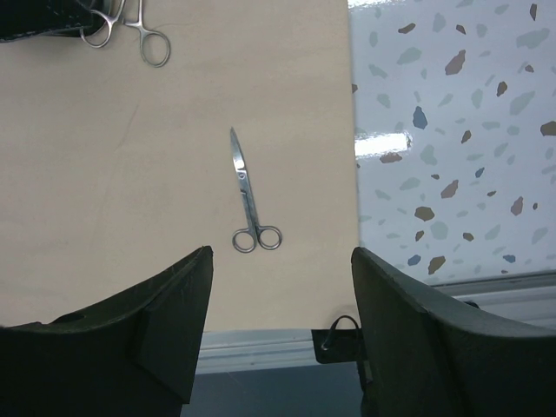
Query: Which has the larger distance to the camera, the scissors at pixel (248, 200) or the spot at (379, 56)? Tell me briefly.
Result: The scissors at pixel (248, 200), by depth.
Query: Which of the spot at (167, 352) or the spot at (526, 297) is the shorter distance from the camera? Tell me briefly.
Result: The spot at (167, 352) is closer.
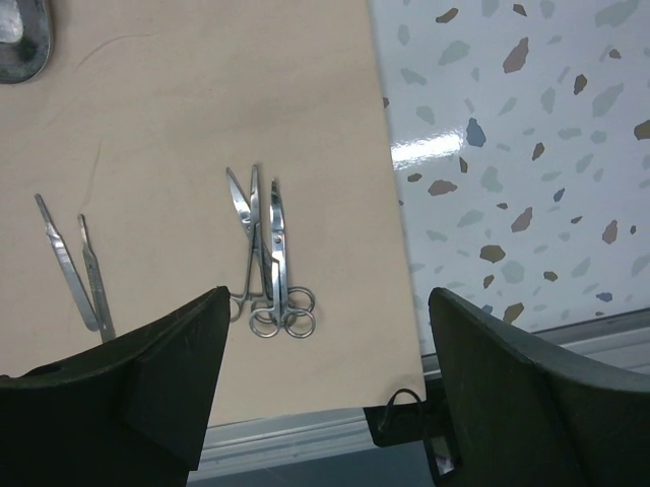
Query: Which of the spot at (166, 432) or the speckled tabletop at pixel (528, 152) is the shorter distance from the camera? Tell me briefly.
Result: The spot at (166, 432) is closer.
